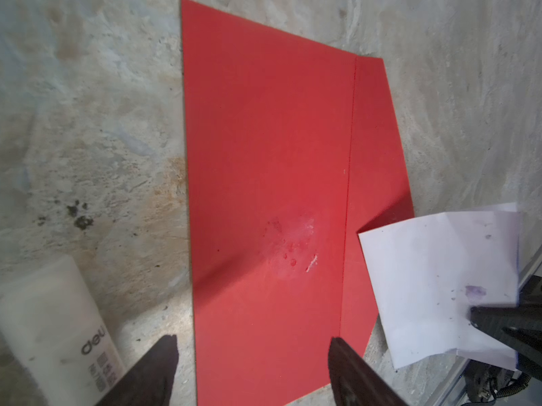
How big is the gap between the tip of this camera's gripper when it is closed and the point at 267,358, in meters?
0.066

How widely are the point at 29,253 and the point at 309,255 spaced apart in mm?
140

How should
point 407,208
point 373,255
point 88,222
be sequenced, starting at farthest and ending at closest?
point 407,208 → point 373,255 → point 88,222

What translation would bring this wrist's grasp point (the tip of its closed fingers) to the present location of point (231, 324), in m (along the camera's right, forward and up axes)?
(-0.015, 0.038, -0.011)

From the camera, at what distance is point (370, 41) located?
163mm

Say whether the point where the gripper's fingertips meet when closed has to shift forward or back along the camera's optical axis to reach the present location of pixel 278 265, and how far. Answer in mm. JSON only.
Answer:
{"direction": "forward", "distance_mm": 49}

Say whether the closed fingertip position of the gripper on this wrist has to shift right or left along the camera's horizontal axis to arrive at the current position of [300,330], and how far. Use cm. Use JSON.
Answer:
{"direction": "right", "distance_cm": 2.8}

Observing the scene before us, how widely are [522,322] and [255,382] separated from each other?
0.177 meters

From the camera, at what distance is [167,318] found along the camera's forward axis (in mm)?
111

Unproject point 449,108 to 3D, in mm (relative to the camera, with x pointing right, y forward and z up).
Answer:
(156, 219, 78)

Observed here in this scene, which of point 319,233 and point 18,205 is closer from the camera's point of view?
point 18,205

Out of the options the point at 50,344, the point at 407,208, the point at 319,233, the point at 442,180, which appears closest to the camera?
the point at 50,344

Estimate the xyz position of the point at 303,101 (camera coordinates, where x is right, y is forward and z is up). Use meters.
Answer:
(0.018, 0.138, 0.055)

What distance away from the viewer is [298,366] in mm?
156

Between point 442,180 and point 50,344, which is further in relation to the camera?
point 442,180

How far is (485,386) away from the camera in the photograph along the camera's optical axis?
29.8cm

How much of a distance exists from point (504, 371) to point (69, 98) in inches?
19.85

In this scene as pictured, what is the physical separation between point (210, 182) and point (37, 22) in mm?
84

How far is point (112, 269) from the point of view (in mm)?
97

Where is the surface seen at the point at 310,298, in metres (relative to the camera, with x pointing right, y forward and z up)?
(0.026, 0.154, -0.061)

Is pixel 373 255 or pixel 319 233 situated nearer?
pixel 319 233

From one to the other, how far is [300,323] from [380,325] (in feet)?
0.302

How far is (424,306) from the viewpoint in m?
0.187

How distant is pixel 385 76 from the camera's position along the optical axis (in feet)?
0.562

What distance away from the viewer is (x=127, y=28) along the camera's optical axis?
0.310 feet

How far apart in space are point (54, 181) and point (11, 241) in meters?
0.027

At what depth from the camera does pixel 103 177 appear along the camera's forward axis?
0.094 m
